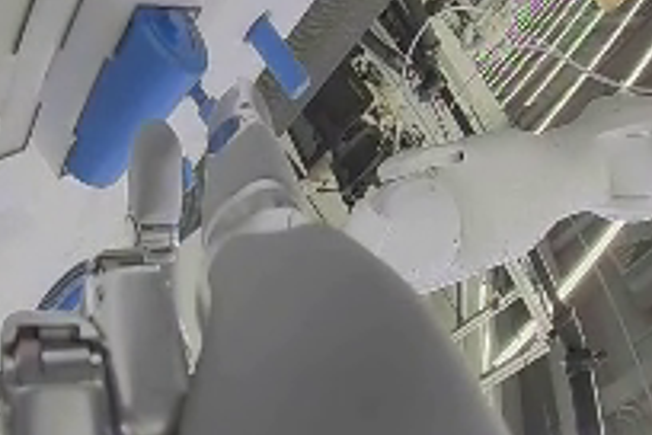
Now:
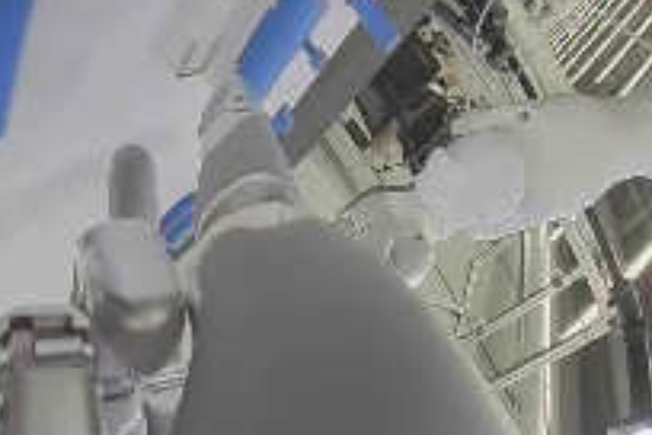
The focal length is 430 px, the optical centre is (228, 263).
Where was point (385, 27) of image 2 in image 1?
[292, 68]
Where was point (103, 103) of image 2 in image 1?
out of view
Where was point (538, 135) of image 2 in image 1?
[473, 179]
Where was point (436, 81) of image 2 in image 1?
[369, 112]
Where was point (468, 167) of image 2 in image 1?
[398, 220]
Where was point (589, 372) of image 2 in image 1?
[529, 388]
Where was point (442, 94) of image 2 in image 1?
[375, 124]
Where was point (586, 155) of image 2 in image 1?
[526, 195]
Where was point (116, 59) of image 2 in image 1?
out of view
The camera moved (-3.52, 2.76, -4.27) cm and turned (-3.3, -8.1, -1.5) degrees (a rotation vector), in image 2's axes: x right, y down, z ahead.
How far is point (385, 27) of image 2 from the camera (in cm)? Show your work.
Match in image 1: (292, 68)
Lens distortion: too large to triangulate
Depth by eye ≈ 25.2 cm
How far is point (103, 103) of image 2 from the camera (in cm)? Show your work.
Match in image 1: out of view, so can't triangulate
Depth by eye ≈ 16.8 cm
